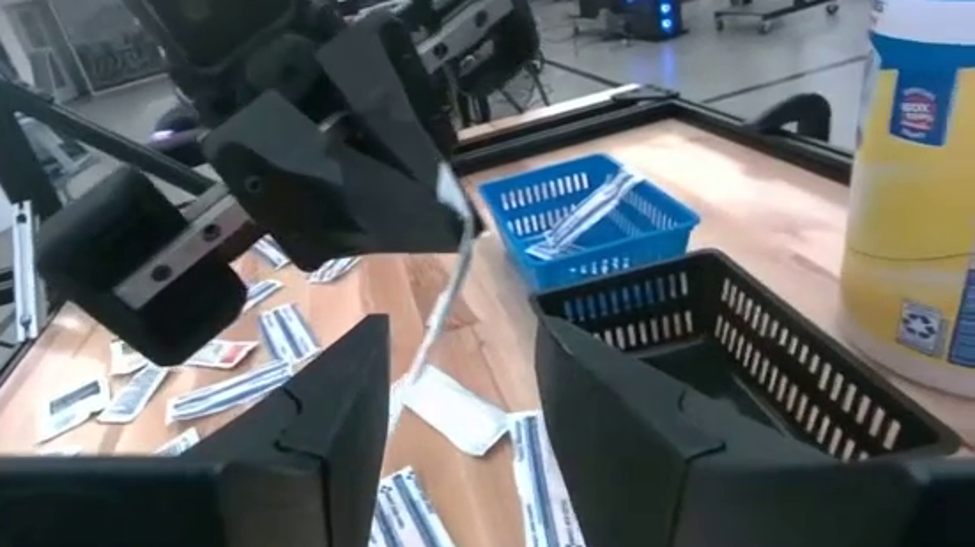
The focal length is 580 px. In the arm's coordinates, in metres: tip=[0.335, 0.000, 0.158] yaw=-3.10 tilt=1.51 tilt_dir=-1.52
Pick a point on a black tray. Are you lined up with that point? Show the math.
Black tray: at (685, 314)
Where the gripper would land if lowered straight down: below the image
Gap right in the image ≈ 0.118 m
Gap up in the image ≈ 0.194 m
Image right, in the arm's axes = (cos(yaw), sin(yaw)) = (cos(-3.10), sin(-3.10)) = (-0.999, -0.042)
Image up, in the arm's axes = (-sin(yaw), cos(yaw)) = (0.042, -0.999)
Move = gap right * image right + gap up * image up = 0.118 * (-0.999, -0.042) + 0.194 * (0.042, -0.999) = (-0.110, -0.199) m
New position = tip + move = (0.335, 0.000) + (-0.110, -0.199) = (0.225, -0.199) m
Distance to move = sqrt((-0.110)^2 + (-0.199)^2) = 0.227 m
Lined up (within 0.02 m)? 0.227 >= 0.02, so no
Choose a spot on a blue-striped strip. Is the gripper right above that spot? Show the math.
Blue-striped strip: at (422, 523)
Where the gripper would land if lowered straight down: below the image
Gap right in the image ≈ -0.046 m
Gap up in the image ≈ 0.102 m
Image right, in the arm's axes = (cos(yaw), sin(yaw)) = (cos(-3.10), sin(-3.10)) = (-0.999, -0.042)
Image up, in the arm's axes = (-sin(yaw), cos(yaw)) = (0.042, -0.999)
Move = gap right * image right + gap up * image up = -0.046 * (-0.999, -0.042) + 0.102 * (0.042, -0.999) = (0.050, -0.100) m
New position = tip + move = (0.335, 0.000) + (0.050, -0.100) = (0.385, -0.100) m
Distance to move = sqrt(0.050^2 + (-0.100)^2) = 0.112 m
Lined up (within 0.02 m)? 0.112 >= 0.02, so no
